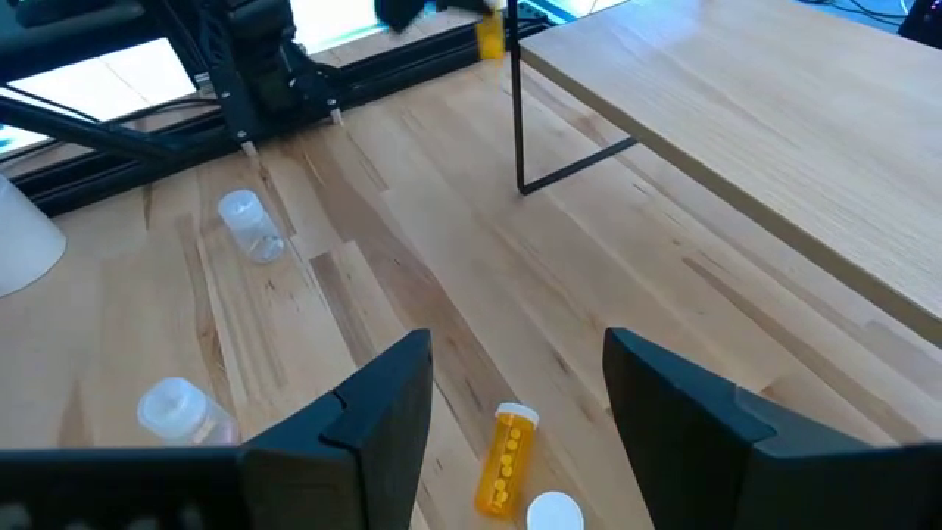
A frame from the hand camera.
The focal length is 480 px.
Work out where to send the fingers, relative to themselves, to reach the white cap near [174, 404]. Answer in a sentence.
Answer:
Move the gripper 19.2cm to the left, 11.8cm down and 13.7cm forward.
What is the Euclidean distance from the gripper fingertips to the orange bottle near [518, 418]? Tell me briefly.
Answer:
20.2cm from the fingertips.
